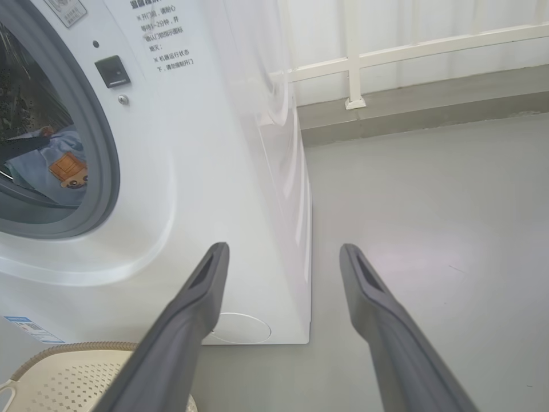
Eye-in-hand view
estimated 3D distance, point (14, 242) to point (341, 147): 85.7cm
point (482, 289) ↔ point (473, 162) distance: 40.2cm
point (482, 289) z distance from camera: 47.5cm
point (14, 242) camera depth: 39.0cm
